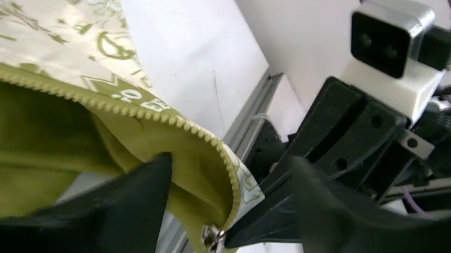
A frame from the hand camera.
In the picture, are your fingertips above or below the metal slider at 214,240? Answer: The fingertips appear above the metal slider at 214,240 in the picture.
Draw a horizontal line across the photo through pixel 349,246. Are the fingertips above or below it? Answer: The fingertips appear above pixel 349,246 in the photo.
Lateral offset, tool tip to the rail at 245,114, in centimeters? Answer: Best guess: 1.1 cm to the right.
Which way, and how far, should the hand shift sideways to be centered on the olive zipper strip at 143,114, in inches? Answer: About 1.3 in to the left.
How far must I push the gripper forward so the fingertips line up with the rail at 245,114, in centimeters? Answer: Roughly 29.1 cm ahead of the tips.
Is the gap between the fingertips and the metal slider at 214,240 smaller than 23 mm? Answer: no
